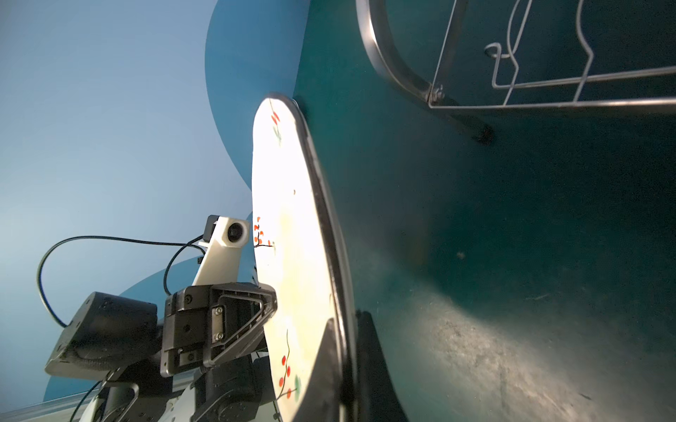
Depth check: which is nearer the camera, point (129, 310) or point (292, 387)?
point (292, 387)

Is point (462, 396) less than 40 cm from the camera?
yes

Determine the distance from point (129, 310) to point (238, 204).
38.1 cm

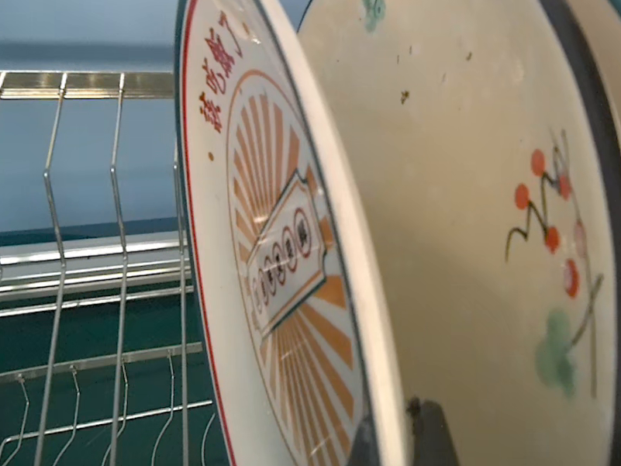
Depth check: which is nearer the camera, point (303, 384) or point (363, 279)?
point (363, 279)

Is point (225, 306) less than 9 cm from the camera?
no

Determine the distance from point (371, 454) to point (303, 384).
9.3 cm

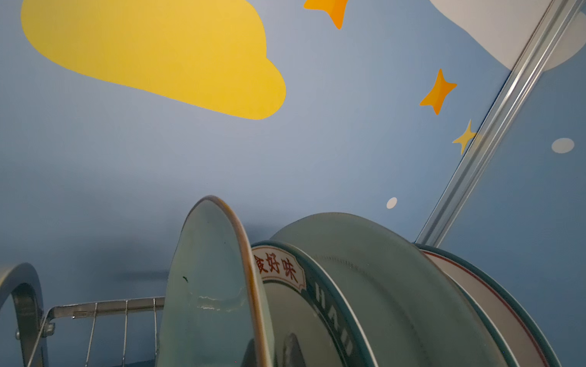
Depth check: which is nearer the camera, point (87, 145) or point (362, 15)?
point (87, 145)

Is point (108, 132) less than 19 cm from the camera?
no

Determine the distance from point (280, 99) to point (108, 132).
19.1 cm

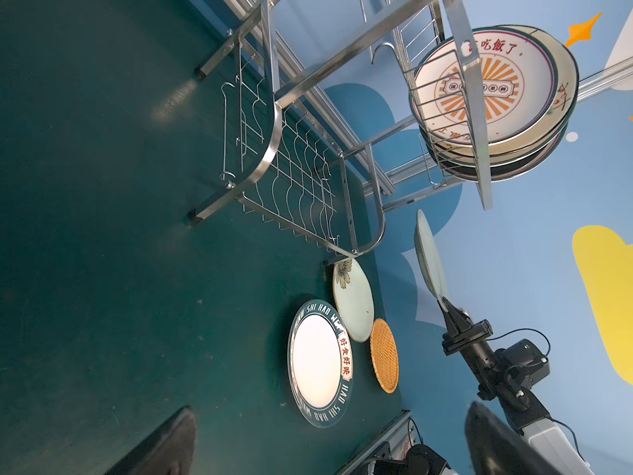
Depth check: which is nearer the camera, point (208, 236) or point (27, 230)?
point (27, 230)

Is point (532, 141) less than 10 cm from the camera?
no

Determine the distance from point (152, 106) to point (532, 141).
46.3 cm

